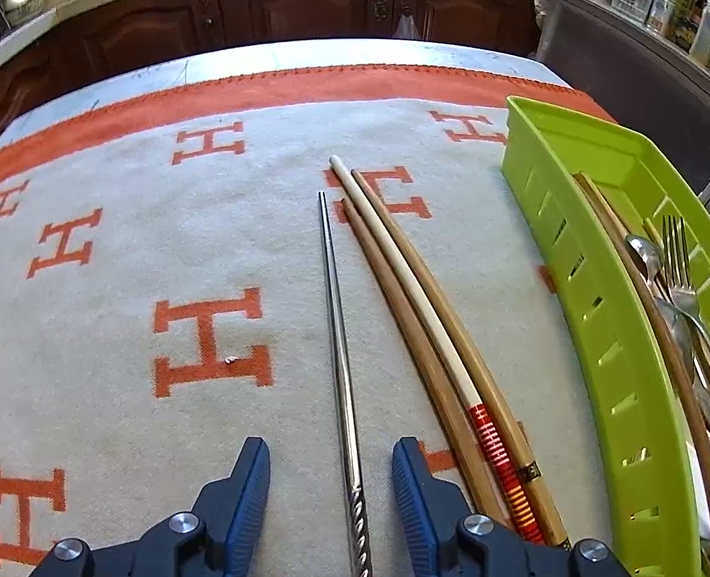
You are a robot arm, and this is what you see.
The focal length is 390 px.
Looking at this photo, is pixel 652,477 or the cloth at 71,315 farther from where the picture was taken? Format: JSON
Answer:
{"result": "cloth at 71,315"}
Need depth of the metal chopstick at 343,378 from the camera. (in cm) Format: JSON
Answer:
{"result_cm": 13.6}
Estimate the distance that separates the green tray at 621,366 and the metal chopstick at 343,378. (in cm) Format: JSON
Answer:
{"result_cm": 10.4}
